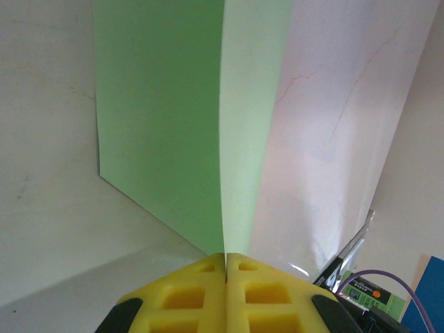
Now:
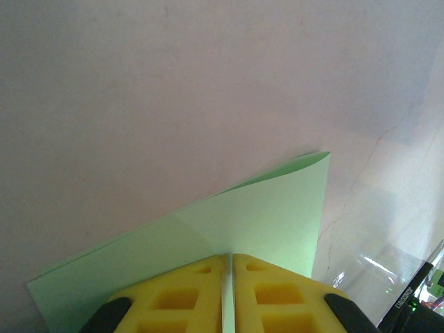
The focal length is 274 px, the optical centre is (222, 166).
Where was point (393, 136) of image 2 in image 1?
[305, 84]
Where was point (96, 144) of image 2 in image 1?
out of view
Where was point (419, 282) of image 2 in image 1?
[330, 272]
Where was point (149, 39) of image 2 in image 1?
out of view
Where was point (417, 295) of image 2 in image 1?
[329, 285]
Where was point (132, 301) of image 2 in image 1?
on the gripper
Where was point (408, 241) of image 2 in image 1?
[322, 219]
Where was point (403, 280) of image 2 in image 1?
[317, 266]
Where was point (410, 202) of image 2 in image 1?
[322, 173]
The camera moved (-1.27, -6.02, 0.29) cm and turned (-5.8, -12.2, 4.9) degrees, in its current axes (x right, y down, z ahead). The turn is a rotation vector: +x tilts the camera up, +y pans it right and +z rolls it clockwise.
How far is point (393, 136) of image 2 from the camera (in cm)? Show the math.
In image 1: (305, 84)
Lens distortion: small
Corrected for the turn = (305, 84) rotated by (5.8, 12.2, -4.9) degrees = (369, 33)
Parallax in y = 33 - 136 = -103 px
Pixels from centre = 33 - 166 = -133 px
Depth = (focal length · move down - pixels from centre · move ahead) / parallax = (274 · (-6.02) - (-133) · 0.29) / (-103) = (-1649.48 - (-38.57)) / (-103) = -1610.91 / (-103) = 15.6 cm
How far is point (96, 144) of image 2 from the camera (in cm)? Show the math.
In image 1: out of view, so can't triangulate
Depth ≈ 5.5 cm
